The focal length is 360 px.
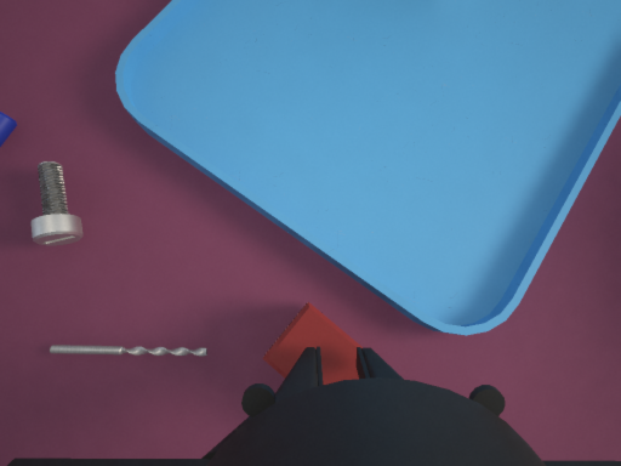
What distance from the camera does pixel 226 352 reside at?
0.437ft

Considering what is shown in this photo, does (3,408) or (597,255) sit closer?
(3,408)

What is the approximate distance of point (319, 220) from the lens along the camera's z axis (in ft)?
0.471

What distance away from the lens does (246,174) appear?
5.75 inches

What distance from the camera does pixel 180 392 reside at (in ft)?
0.424

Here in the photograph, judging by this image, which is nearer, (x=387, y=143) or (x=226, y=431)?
(x=226, y=431)

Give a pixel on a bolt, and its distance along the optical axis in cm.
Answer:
(55,210), 13.1 cm

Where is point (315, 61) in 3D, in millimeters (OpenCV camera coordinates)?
(2, -76, 160)

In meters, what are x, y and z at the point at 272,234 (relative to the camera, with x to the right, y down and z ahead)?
(-0.015, 0.001, 0.144)

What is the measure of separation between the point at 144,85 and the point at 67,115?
0.034 metres

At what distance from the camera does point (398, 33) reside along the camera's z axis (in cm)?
16.6

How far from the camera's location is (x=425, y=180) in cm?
15.0

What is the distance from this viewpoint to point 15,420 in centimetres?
12.4

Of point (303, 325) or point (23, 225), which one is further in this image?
point (23, 225)

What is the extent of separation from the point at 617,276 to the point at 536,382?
5.8 cm

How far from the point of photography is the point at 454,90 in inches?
6.34

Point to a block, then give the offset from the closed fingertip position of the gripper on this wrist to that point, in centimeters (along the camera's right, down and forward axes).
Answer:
[315,335], offset (-0.7, -0.5, 0.5)

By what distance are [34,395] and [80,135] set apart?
0.327 feet

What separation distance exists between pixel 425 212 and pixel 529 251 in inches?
1.74
